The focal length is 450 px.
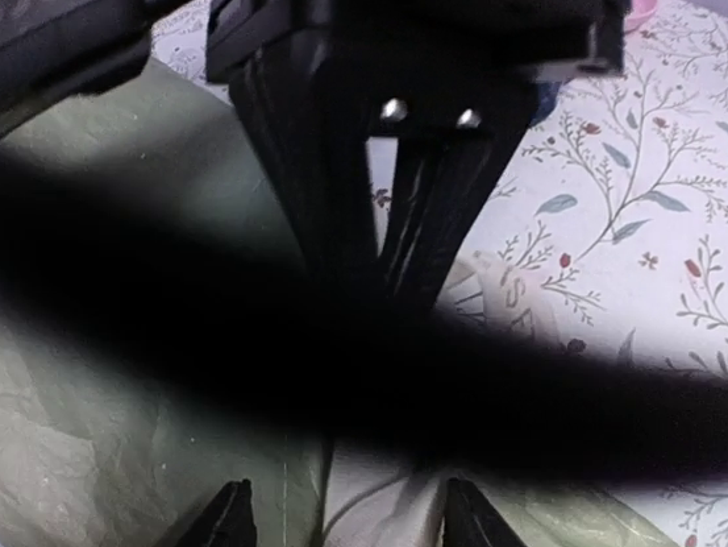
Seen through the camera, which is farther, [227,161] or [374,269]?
[227,161]

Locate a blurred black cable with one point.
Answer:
(195,348)

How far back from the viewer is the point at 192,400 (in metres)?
0.126

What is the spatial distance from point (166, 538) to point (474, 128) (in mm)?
134

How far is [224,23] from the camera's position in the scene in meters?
0.105

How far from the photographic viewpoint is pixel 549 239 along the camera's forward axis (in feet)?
0.666

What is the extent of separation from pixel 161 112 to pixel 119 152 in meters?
0.034

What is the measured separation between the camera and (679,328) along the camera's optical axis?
6.54 inches

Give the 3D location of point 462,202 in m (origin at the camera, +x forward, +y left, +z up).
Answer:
(0.108, -0.024, 0.018)

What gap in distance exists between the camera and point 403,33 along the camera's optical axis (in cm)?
7.6

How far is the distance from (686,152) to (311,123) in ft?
0.850

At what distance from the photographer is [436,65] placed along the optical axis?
0.082 metres

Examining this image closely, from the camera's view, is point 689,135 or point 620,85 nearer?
point 689,135

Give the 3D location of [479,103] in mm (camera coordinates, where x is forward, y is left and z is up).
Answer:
(93, -26, 38)

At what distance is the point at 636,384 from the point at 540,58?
13.8 cm

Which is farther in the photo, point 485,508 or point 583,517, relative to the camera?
point 583,517

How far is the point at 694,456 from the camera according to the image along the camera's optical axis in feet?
0.444

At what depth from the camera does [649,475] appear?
137mm
